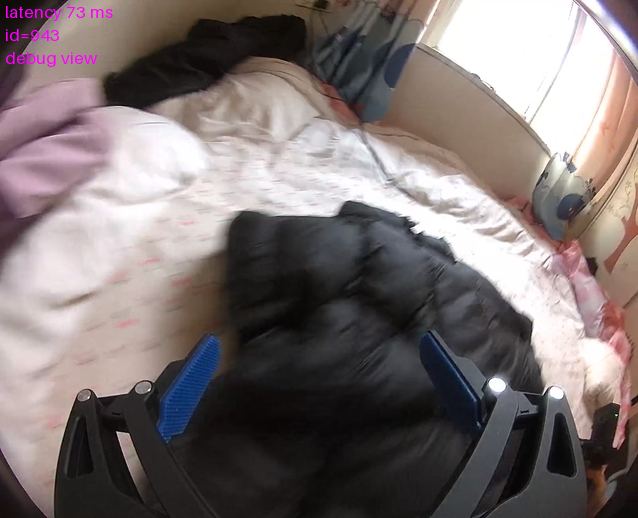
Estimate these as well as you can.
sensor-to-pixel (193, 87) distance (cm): 39.9
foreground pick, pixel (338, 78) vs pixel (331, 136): pixel (331, 136)
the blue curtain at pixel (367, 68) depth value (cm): 62.9
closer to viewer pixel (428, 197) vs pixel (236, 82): pixel (236, 82)
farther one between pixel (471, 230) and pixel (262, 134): pixel (471, 230)
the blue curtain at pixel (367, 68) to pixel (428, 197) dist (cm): 51.4
